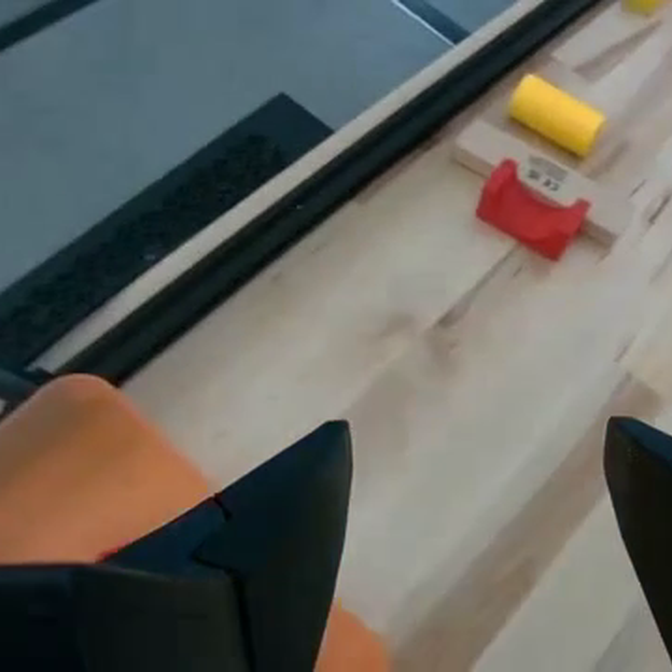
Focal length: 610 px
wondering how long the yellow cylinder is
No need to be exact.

6 cm

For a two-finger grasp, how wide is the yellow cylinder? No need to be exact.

3 cm

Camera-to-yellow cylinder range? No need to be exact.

40 cm

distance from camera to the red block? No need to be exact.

38 cm

